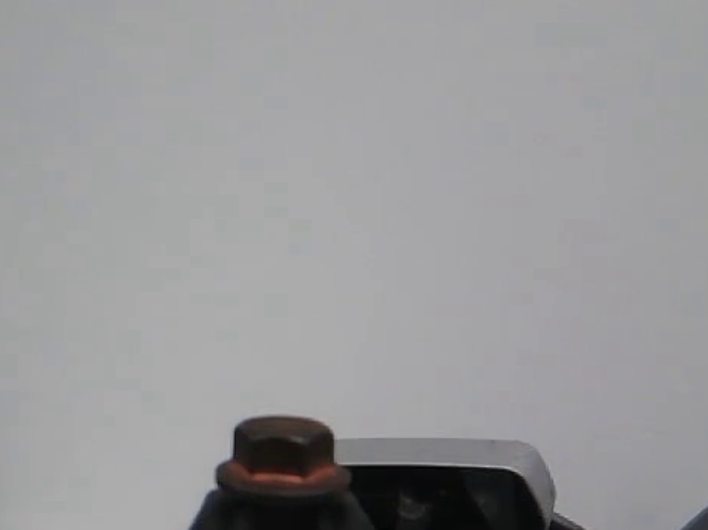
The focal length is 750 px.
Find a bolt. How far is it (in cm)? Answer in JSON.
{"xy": [282, 454], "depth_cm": 10.6}
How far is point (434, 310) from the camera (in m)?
0.631
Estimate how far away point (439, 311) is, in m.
0.630
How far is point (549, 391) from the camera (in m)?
0.615
